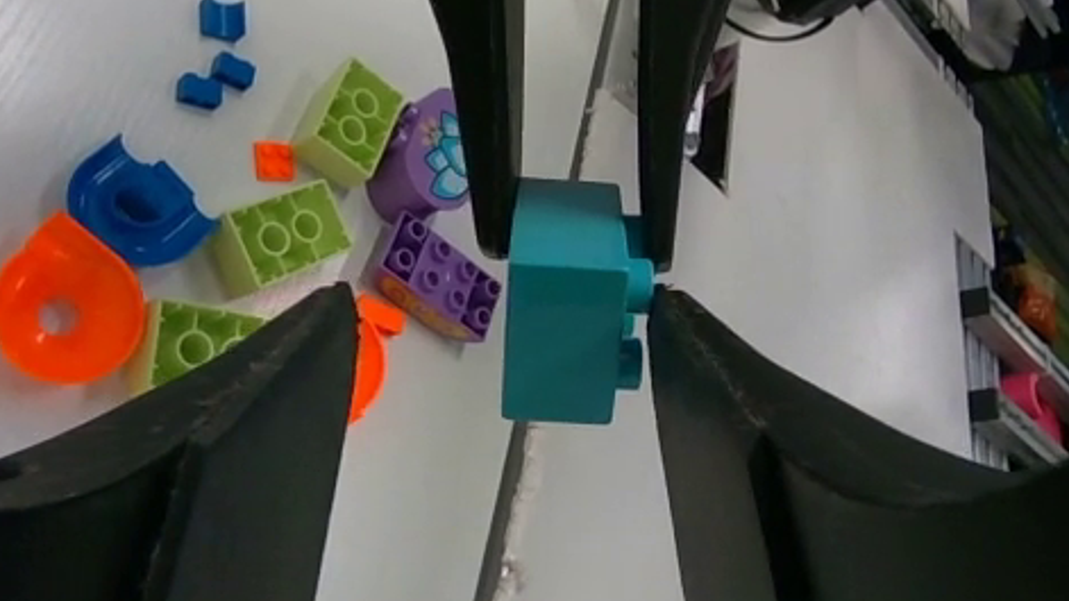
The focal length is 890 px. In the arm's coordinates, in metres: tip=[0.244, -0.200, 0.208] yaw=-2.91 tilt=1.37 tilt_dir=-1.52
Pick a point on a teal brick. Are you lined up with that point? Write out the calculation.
Teal brick: at (564, 302)
Spot straight below the gripper: (497, 311)
Offset right in the picture ≈ 0.003 m
Offset up in the picture ≈ -0.002 m
Picture right, in the arm's axes = (cos(yaw), sin(yaw)) = (cos(-2.91), sin(-2.91)) = (-0.973, -0.230)
Picture up, in the arm's axes = (-sin(yaw), cos(yaw)) = (0.230, -0.973)
Move = offset right * picture right + offset up * picture up = 0.003 * (-0.973, -0.230) + (-0.002) * (0.230, -0.973) = (-0.003, 0.001) m
New position = tip + move = (0.244, -0.200) + (-0.003, 0.001) = (0.241, -0.199) m
Length of the move = sqrt((-0.003)^2 + 0.001^2) = 0.003 m
Lined up (within 0.02 m)? 0.003 < 0.02, so yes
